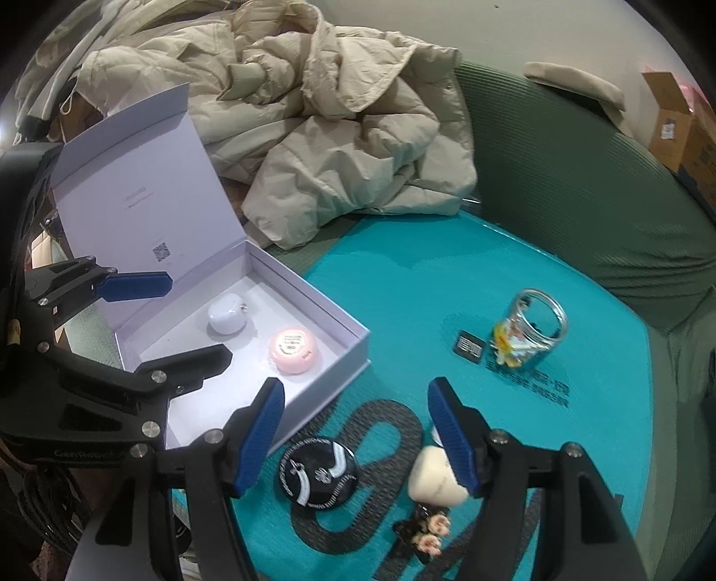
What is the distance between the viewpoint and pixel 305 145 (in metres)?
0.347

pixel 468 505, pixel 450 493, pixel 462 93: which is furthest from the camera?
pixel 462 93

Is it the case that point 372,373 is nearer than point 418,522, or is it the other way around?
point 418,522

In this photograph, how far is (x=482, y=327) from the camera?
1.093 ft

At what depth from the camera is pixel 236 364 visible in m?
0.282

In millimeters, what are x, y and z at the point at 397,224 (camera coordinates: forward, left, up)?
(462, -72, 148)

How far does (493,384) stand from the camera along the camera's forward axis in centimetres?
28.4

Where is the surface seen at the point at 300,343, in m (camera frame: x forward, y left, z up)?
(0.274, 0.056, -0.035)

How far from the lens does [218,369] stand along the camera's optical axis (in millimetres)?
130

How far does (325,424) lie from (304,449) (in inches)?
2.15

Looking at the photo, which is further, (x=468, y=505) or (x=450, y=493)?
(x=468, y=505)

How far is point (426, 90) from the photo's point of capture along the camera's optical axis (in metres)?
0.378

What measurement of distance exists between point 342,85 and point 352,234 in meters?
0.251

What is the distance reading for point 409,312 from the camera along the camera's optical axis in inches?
13.54

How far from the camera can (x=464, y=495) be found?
17.2cm

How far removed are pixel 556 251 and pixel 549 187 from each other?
0.466ft

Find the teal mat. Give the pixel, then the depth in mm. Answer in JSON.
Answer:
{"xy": [403, 286], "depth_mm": 370}

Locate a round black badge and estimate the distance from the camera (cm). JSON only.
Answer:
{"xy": [317, 472], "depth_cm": 18.7}

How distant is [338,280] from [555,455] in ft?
1.093
